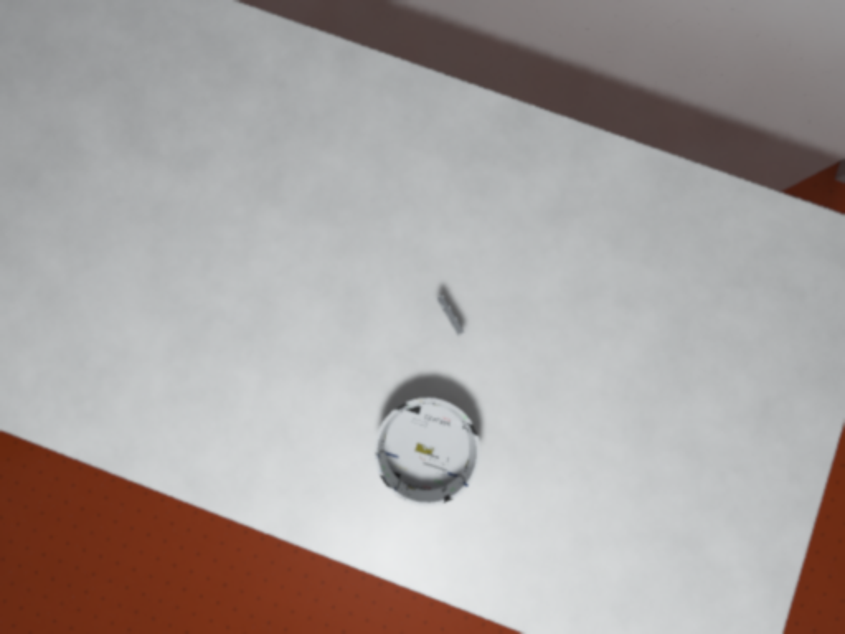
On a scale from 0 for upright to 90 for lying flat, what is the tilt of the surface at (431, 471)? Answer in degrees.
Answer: 90
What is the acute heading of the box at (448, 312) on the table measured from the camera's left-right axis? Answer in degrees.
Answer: 60
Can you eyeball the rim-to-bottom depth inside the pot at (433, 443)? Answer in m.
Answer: 0.050
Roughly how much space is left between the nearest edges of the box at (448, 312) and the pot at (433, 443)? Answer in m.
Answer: 0.086
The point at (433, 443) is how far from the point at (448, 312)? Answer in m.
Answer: 0.169
